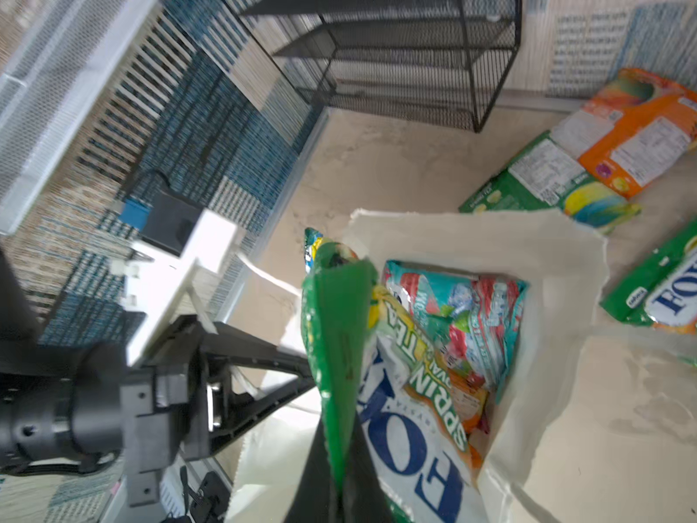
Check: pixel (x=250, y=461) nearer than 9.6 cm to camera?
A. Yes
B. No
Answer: B. No
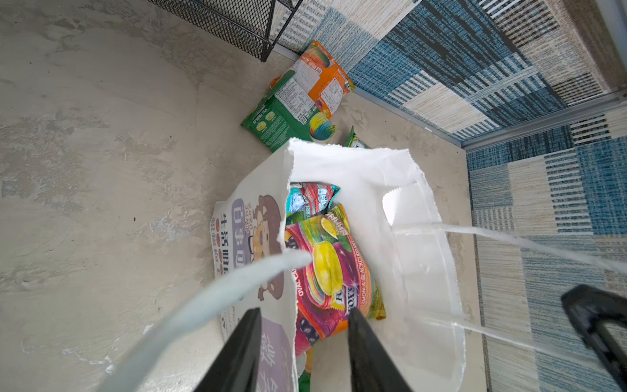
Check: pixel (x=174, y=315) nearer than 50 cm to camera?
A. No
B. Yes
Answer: B. Yes
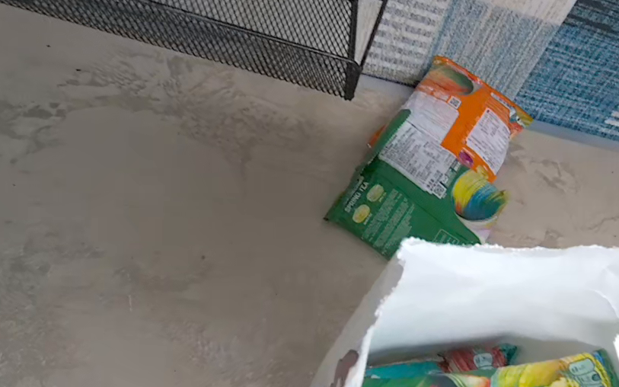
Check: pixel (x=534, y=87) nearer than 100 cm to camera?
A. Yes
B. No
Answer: A. Yes
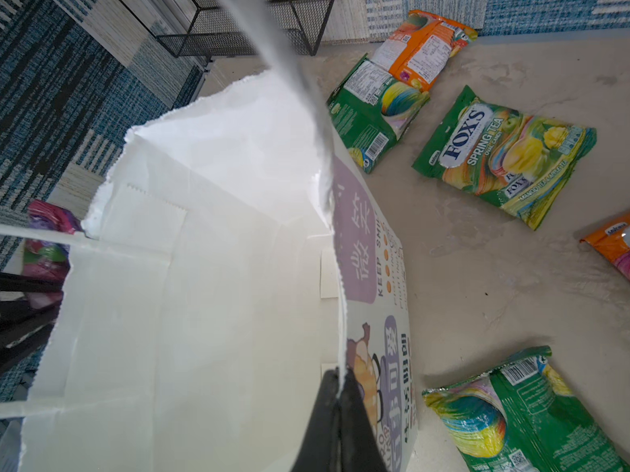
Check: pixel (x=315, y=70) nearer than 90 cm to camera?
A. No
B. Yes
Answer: B. Yes
